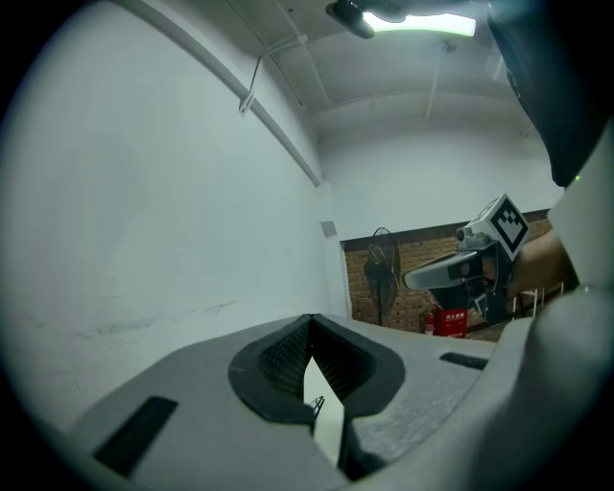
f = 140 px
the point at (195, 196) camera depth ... 39.4 cm
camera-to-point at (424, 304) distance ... 140.4 cm
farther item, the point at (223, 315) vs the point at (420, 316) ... the point at (420, 316)
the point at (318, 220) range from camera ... 165.1 cm
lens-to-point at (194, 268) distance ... 37.4 cm
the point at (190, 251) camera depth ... 37.0 cm
